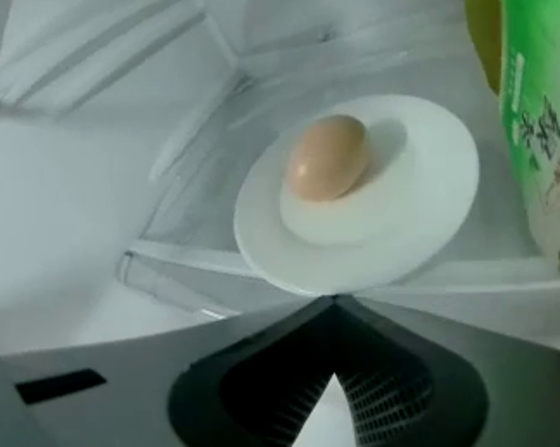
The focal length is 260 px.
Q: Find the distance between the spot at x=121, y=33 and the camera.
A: Roughly 20.9 cm.
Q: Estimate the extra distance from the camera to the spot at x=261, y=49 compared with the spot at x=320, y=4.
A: 7.8 cm behind.
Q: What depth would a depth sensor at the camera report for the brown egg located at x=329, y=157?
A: The depth is 13.2 cm.
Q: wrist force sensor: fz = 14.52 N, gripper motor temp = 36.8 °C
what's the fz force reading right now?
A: 14.52 N
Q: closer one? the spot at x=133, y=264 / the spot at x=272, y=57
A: The spot at x=133, y=264 is nearer.
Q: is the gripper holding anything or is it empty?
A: it's empty
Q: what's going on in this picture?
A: a brown egg sits on a white plate on a clear shelf, in what looks like a fridge, with a dark gripper at the bottom and a green package on the right.
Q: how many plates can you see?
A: there's one plate.
